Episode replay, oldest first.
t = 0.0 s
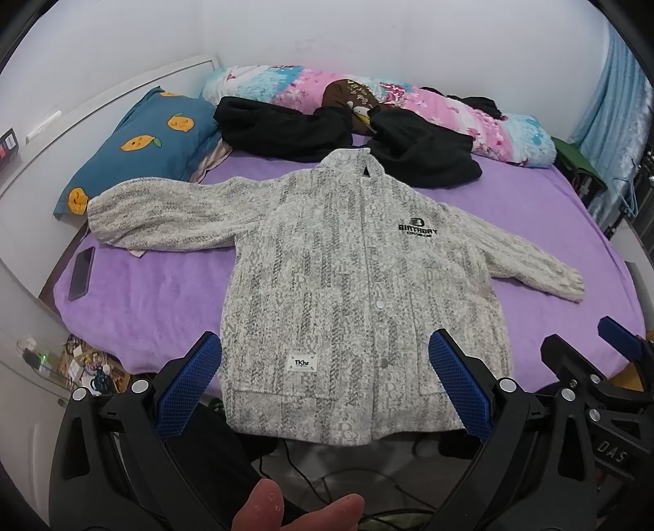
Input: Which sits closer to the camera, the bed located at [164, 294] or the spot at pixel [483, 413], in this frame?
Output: the spot at pixel [483, 413]
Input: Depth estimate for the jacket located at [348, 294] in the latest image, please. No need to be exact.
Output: roughly 46 cm
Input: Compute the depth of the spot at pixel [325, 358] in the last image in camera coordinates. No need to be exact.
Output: roughly 39 cm
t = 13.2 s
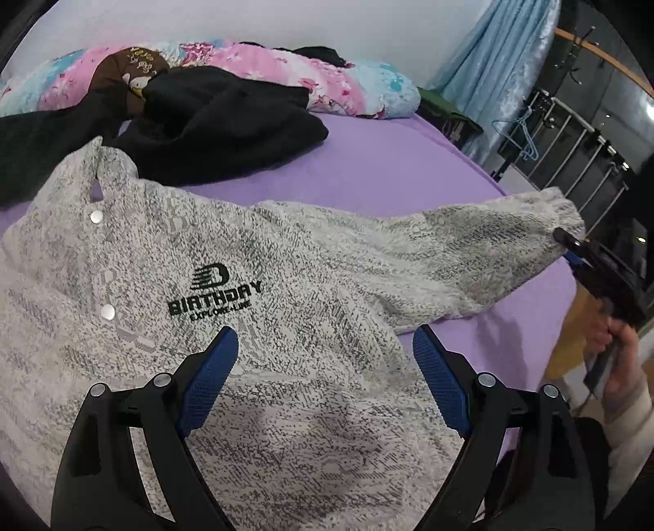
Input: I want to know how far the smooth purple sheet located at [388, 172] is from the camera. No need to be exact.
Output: roughly 61 cm
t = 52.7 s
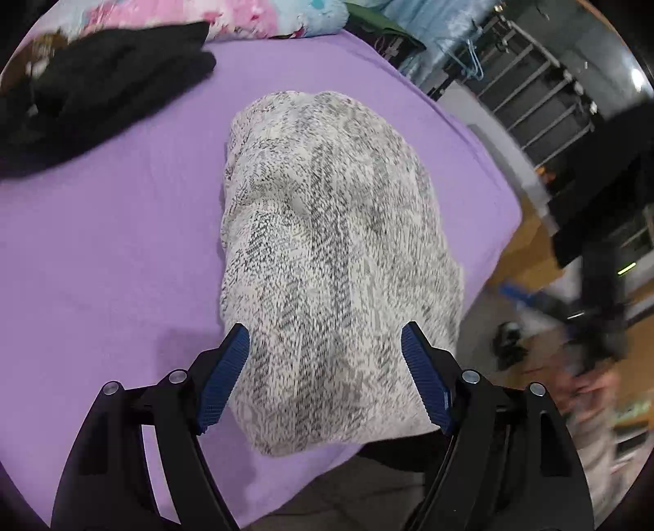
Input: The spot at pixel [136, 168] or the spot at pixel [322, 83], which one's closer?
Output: the spot at pixel [136, 168]
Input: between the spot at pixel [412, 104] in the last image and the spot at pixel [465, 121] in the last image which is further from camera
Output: the spot at pixel [465, 121] in the last image
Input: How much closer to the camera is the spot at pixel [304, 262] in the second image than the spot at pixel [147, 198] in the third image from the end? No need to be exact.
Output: 18 cm
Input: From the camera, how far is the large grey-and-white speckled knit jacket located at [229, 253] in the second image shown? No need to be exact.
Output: roughly 26 cm
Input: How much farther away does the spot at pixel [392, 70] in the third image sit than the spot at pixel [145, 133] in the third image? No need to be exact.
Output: roughly 41 cm
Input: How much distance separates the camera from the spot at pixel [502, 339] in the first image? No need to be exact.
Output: roughly 40 cm
